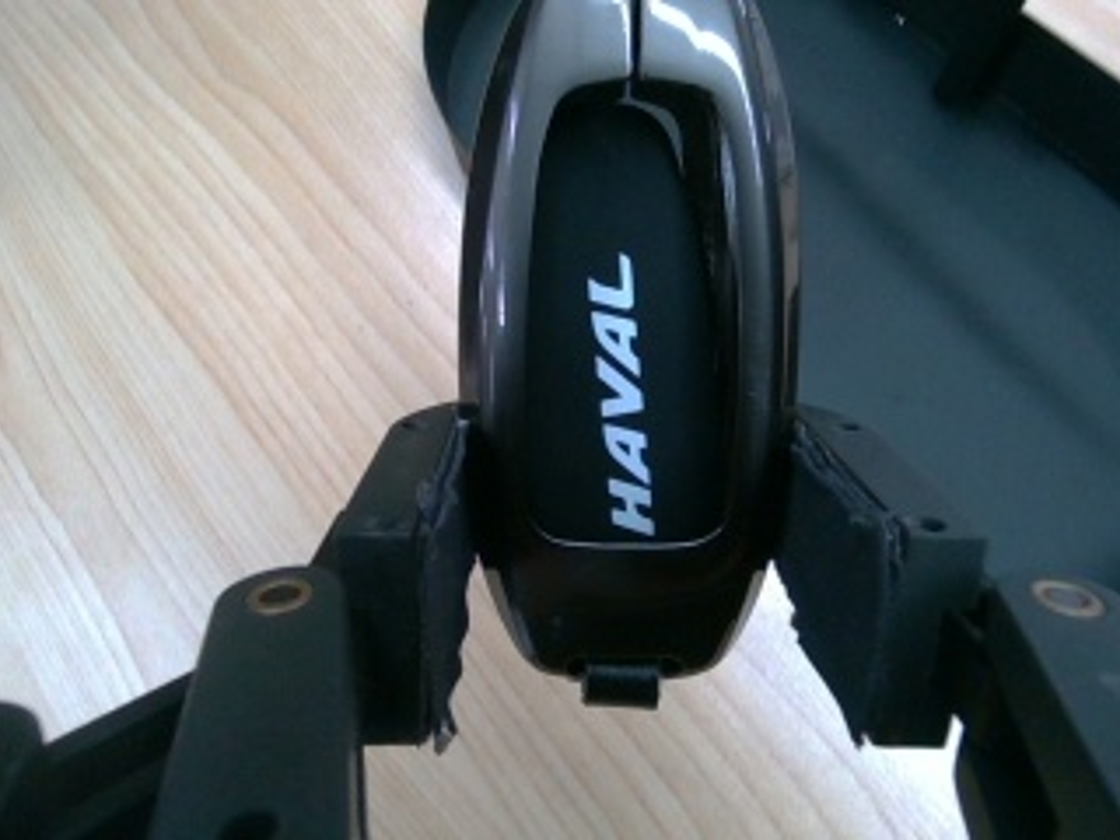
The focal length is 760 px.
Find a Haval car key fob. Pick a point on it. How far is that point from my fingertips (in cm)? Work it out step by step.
Where the fingertips would meet: at (619, 463), depth ≈ 11.2 cm
Haval car key fob: at (628, 236), depth ≈ 8.8 cm
Forward = object depth - fingertip depth = 8.8 - 11.2 = -2.4 cm
Right of the fingertips ≈ -0.1 cm
Down from the fingertips ≈ -2.8 cm
Total distance = √(forward² + right² + down²) = √((-2.4)² + (-0.1)² + (-2.8)²) = 3.7 cm
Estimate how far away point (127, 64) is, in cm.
29.1
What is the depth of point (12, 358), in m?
0.26
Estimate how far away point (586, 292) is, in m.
0.09
